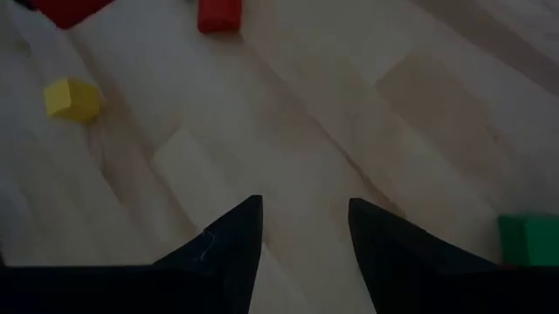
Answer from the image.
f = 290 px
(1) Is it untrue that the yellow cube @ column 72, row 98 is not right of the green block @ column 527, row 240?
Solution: no
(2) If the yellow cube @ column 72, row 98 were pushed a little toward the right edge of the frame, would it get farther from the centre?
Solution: no
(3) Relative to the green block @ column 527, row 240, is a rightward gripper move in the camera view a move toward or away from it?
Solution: toward
